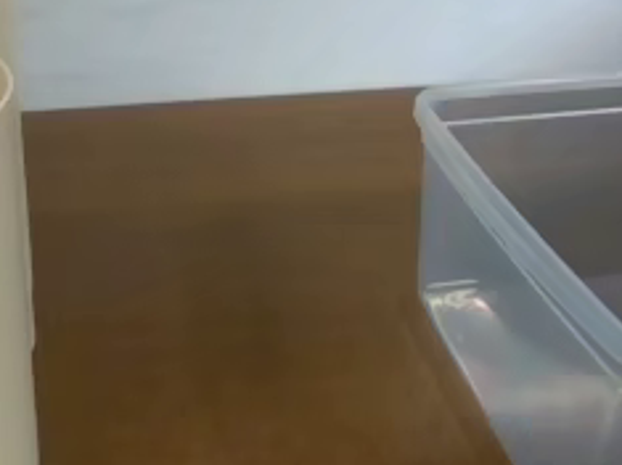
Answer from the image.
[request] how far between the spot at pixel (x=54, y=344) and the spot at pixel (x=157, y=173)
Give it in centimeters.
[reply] The distance is about 17.3 centimeters.
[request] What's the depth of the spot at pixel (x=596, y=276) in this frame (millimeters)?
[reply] 447 millimeters from the camera.
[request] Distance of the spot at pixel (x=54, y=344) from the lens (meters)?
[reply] Close to 0.378 meters.
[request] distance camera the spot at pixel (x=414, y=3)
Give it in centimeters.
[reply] It's roughly 62.9 centimeters from the lens.
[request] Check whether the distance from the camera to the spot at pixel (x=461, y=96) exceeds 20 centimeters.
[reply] Yes
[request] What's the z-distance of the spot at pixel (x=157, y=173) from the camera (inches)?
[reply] Approximately 20.7 inches.
